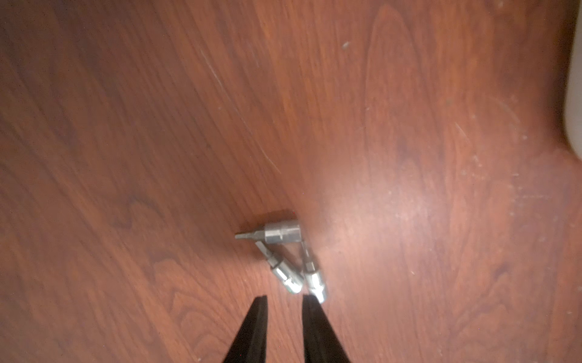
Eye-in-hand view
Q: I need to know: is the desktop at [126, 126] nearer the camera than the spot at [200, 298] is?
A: Yep.
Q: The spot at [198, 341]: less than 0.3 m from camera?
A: Yep.
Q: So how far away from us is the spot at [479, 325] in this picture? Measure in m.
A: About 0.132 m.
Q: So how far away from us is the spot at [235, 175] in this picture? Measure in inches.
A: About 4.0 in.
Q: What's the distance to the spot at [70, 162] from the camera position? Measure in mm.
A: About 100 mm.
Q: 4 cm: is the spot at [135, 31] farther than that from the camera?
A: Yep.
